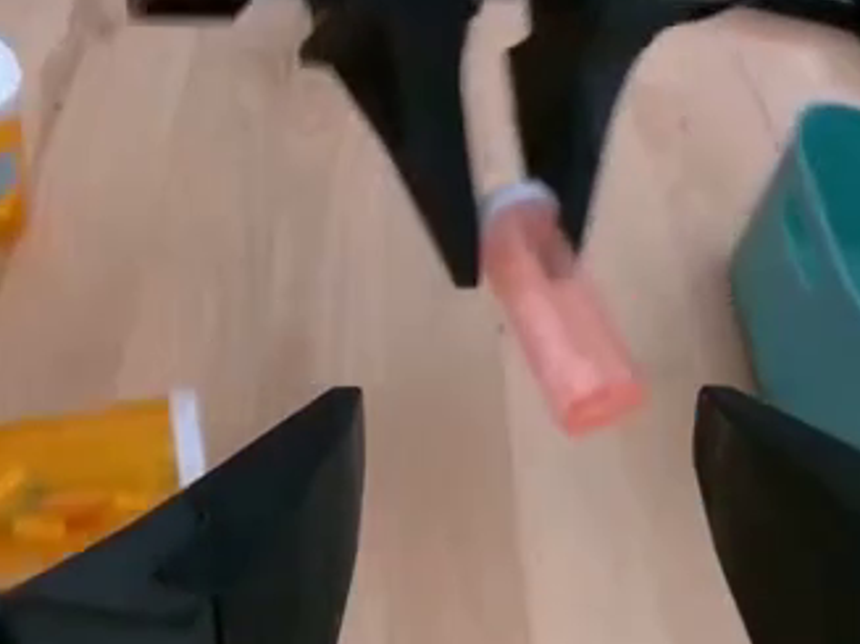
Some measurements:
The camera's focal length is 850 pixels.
The length of the small pink bottle is about 7 cm.
The width of the small pink bottle is 2 cm.
The depth of the small pink bottle is 21 cm.
